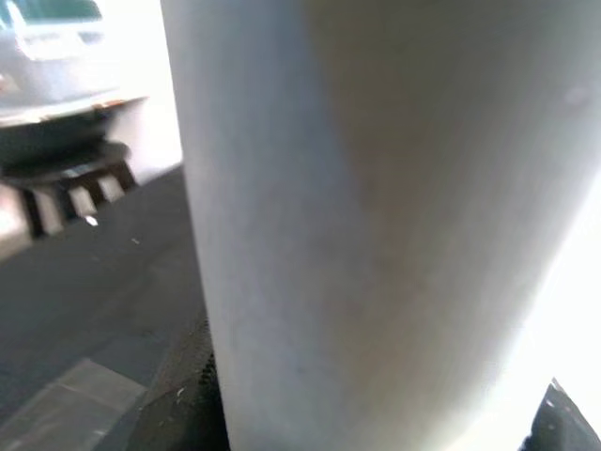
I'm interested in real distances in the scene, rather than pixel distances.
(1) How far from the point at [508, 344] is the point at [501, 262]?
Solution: 0.6 inches
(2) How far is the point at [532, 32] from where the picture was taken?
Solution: 1.6 inches
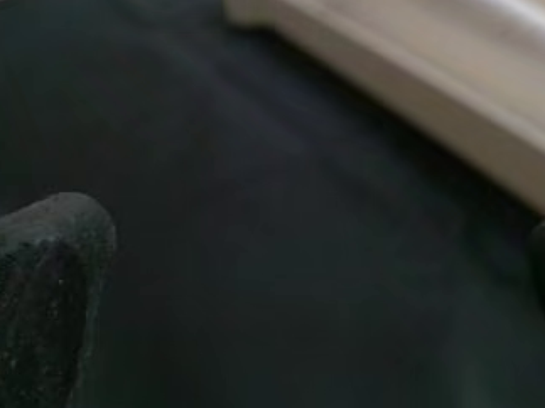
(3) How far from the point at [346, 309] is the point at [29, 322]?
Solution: 8.1 inches
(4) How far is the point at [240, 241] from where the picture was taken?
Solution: 12.2 inches
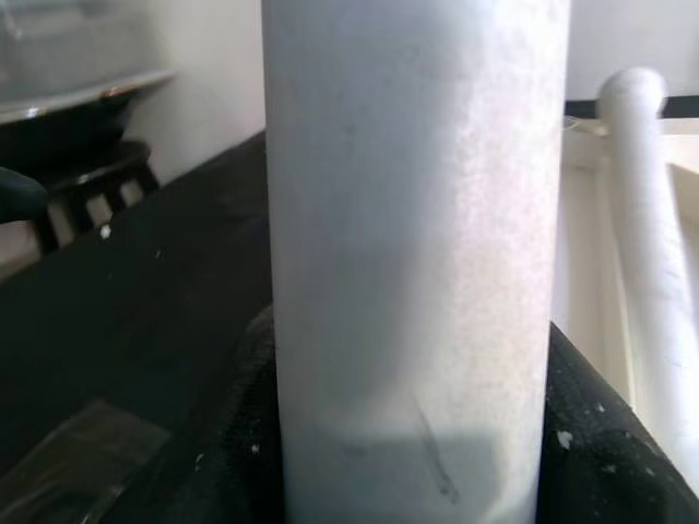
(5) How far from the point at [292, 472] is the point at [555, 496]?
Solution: 1.5 inches
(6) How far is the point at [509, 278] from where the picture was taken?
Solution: 2.1 inches
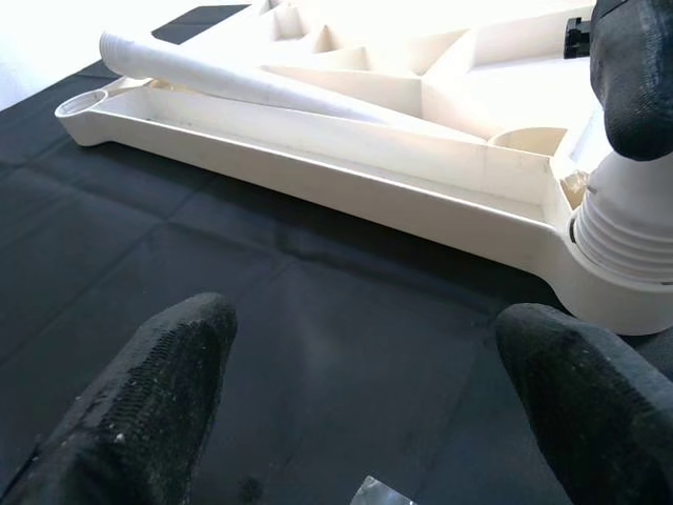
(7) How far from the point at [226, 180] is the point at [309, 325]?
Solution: 6.4 inches
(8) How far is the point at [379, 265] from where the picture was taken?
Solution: 9.0 inches
